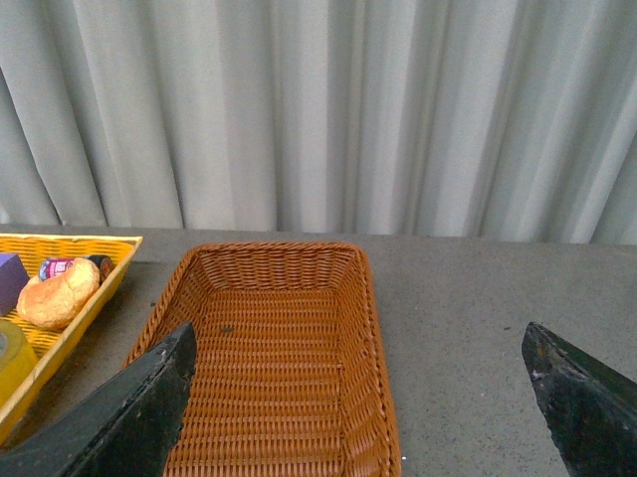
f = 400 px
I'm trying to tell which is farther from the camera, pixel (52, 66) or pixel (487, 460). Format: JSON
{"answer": "pixel (52, 66)"}
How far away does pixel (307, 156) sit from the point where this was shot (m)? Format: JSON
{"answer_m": 0.660}
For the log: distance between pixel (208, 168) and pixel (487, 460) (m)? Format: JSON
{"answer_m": 0.563}
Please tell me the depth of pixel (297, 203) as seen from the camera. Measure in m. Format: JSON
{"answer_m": 0.717}
